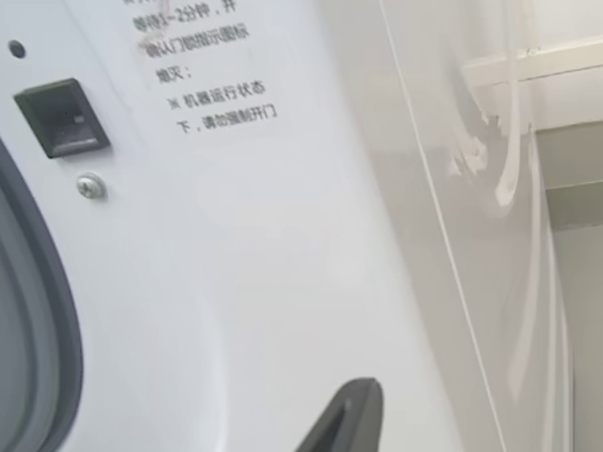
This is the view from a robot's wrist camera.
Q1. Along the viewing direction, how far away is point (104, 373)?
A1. About 0.288 metres from the camera.

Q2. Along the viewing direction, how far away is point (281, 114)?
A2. About 0.181 metres from the camera.

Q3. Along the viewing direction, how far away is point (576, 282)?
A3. About 0.806 metres from the camera.

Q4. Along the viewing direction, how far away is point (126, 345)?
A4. About 0.274 metres from the camera.

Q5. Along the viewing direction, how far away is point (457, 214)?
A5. About 0.256 metres from the camera.

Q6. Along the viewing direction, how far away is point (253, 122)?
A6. About 0.185 metres from the camera.

